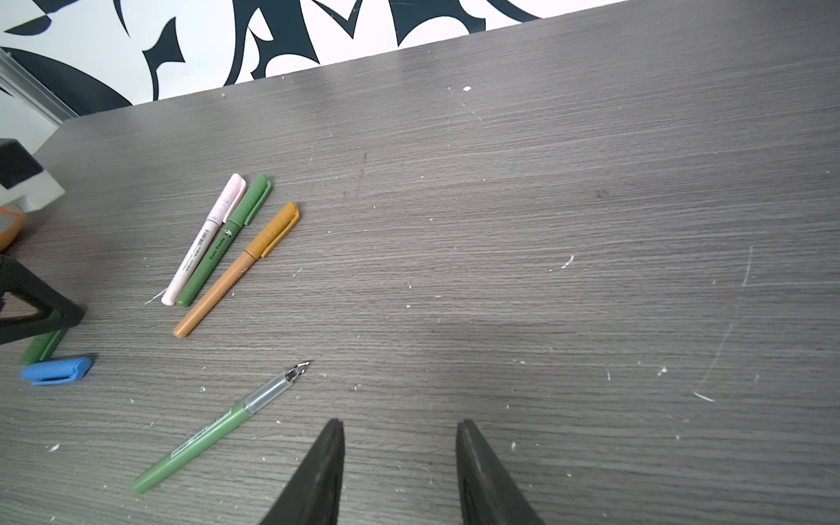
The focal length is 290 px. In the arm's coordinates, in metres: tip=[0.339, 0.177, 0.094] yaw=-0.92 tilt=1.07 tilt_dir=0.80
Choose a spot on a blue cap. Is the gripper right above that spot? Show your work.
Blue cap: pixel (57, 369)
Going straight down, the gripper lands at: (438, 449)
Gap right in the picture ≈ -0.307 m
Gap up in the picture ≈ 0.059 m
Picture right, in the arm's axes = (cos(yaw), sin(yaw)) = (cos(-0.92), sin(-0.92)) = (0.606, -0.796)
Picture up, in the arm's axes = (-sin(yaw), cos(yaw)) = (0.796, 0.606)
Move = gap right × picture right + gap up × picture up = -0.307 × (0.606, -0.796) + 0.059 × (0.796, 0.606) = (-0.139, 0.280) m
Target = tip + move = (0.339, 0.177) + (-0.139, 0.280) = (0.200, 0.457) m
Length of the move = √((-0.139)² + 0.280²) = 0.313 m
Lined up (within 0.02 m)? 0.313 ≥ 0.02, so no
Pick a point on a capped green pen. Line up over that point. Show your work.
Capped green pen: pixel (224, 241)
Going straight down, the gripper lands at: (438, 449)
Gap right in the picture ≈ -0.185 m
Gap up in the picture ≈ 0.160 m
Picture right, in the arm's axes = (cos(yaw), sin(yaw)) = (cos(-0.92), sin(-0.92)) = (0.606, -0.796)
Picture up, in the arm's axes = (-sin(yaw), cos(yaw)) = (0.796, 0.606)
Move = gap right × picture right + gap up × picture up = -0.185 × (0.606, -0.796) + 0.160 × (0.796, 0.606) = (0.015, 0.244) m
Target = tip + move = (0.339, 0.177) + (0.015, 0.244) = (0.354, 0.421) m
Length of the move = √(0.015² + 0.244²) = 0.244 m
Lined up before the move (within 0.02 m)? 0.244 ≥ 0.02, so no
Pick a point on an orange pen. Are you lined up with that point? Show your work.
Orange pen: pixel (236, 270)
Going straight down, the gripper lands at: (438, 449)
Gap right in the picture ≈ -0.160 m
Gap up in the picture ≈ 0.126 m
Picture right, in the arm's axes = (cos(yaw), sin(yaw)) = (cos(-0.92), sin(-0.92)) = (0.606, -0.796)
Picture up, in the arm's axes = (-sin(yaw), cos(yaw)) = (0.796, 0.606)
Move = gap right × picture right + gap up × picture up = -0.160 × (0.606, -0.796) + 0.126 × (0.796, 0.606) = (0.003, 0.204) m
Target = tip + move = (0.339, 0.177) + (0.003, 0.204) = (0.342, 0.381) m
Length of the move = √(0.003² + 0.204²) = 0.204 m
Lined up (within 0.02 m)? 0.204 ≥ 0.02, so no
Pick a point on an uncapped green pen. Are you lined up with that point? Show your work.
Uncapped green pen: pixel (213, 432)
Going straight down, the gripper lands at: (438, 449)
Gap right in the picture ≈ -0.144 m
Gap up in the picture ≈ 0.012 m
Picture right, in the arm's axes = (cos(yaw), sin(yaw)) = (cos(-0.92), sin(-0.92)) = (0.606, -0.796)
Picture up, in the arm's axes = (-sin(yaw), cos(yaw)) = (0.796, 0.606)
Move = gap right × picture right + gap up × picture up = -0.144 × (0.606, -0.796) + 0.012 × (0.796, 0.606) = (-0.078, 0.122) m
Target = tip + move = (0.339, 0.177) + (-0.078, 0.122) = (0.261, 0.299) m
Length of the move = √((-0.078)² + 0.122²) = 0.145 m
Lined up (within 0.02 m)? 0.145 ≥ 0.02, so no
